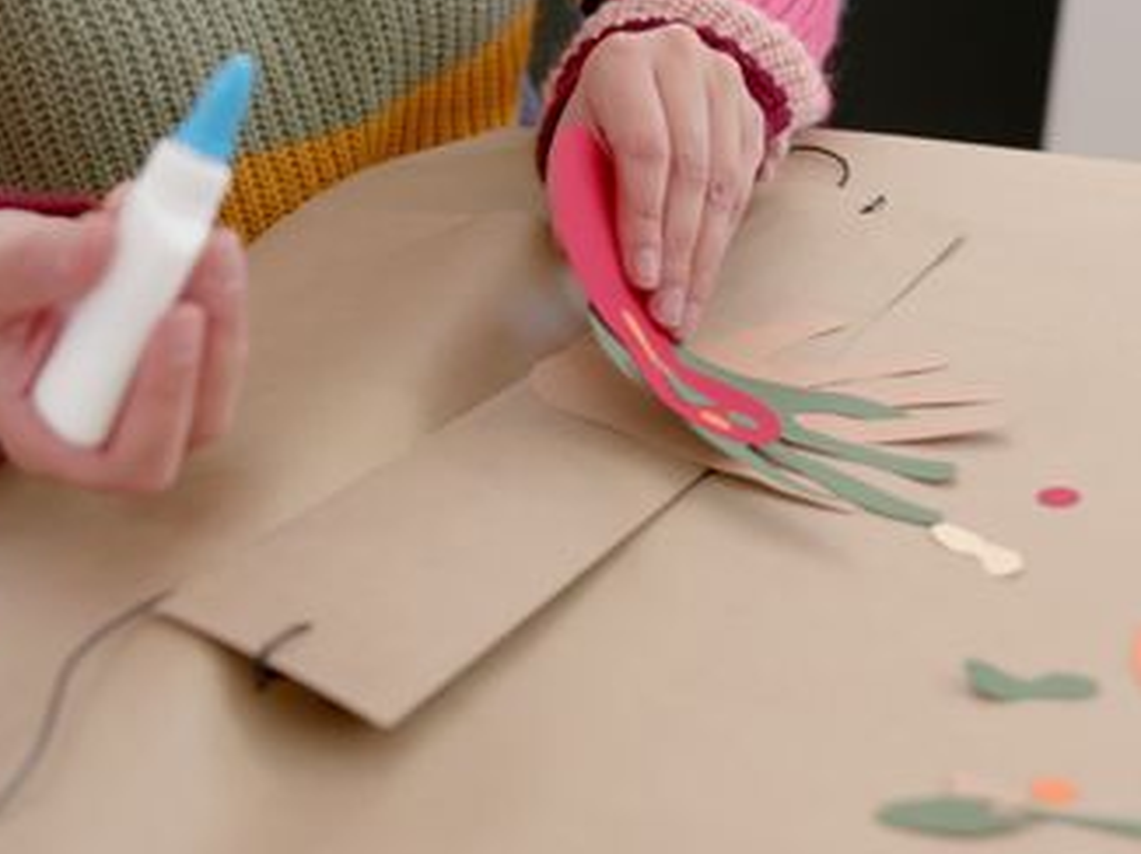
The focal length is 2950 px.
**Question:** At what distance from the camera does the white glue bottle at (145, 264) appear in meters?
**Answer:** 0.852 metres

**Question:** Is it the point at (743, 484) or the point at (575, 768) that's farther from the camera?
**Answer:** the point at (743, 484)

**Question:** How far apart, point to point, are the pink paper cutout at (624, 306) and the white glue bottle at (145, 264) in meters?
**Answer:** 0.271 metres

